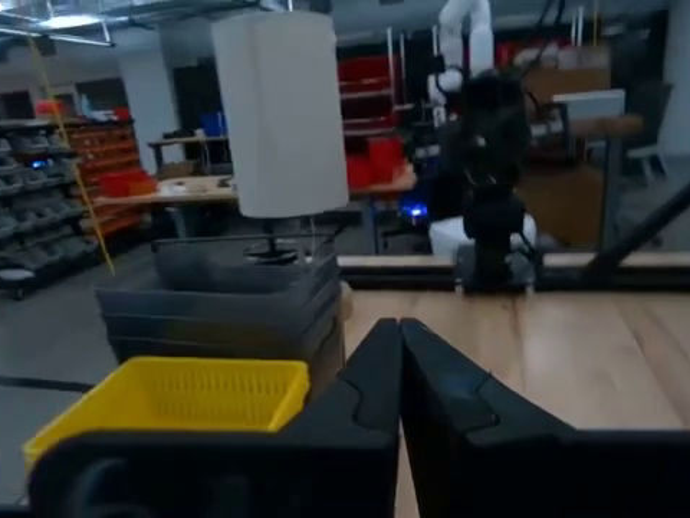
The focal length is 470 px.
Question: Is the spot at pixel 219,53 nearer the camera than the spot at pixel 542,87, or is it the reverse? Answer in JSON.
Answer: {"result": "spot at pixel 219,53"}

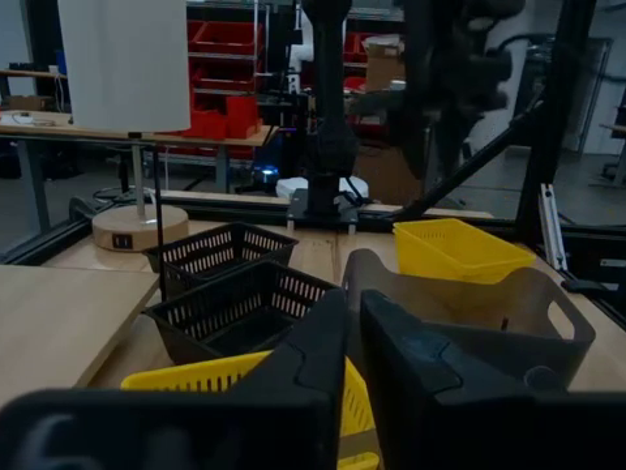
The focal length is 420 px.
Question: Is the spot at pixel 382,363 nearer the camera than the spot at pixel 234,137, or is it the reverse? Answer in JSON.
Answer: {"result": "spot at pixel 382,363"}

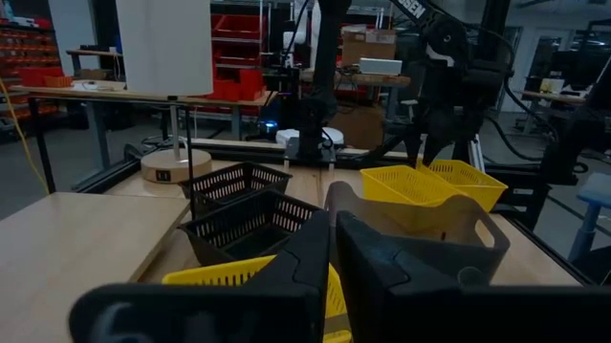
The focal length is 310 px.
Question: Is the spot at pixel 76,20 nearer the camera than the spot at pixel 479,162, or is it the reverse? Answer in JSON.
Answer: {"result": "spot at pixel 479,162"}

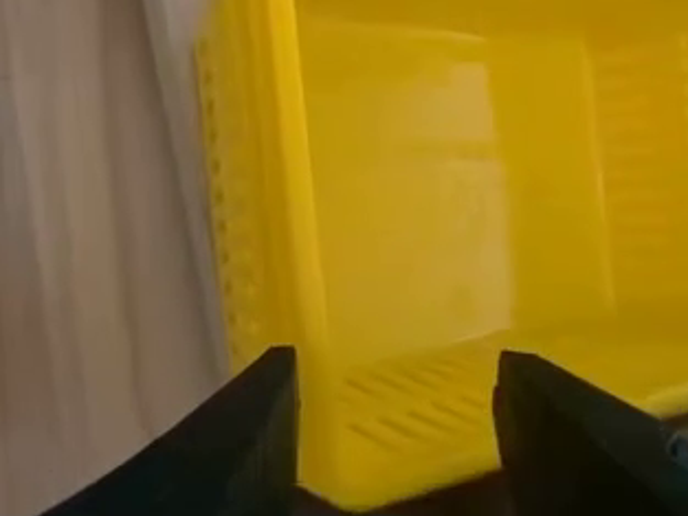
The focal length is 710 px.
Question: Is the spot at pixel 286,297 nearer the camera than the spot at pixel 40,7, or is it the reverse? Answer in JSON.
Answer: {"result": "spot at pixel 286,297"}

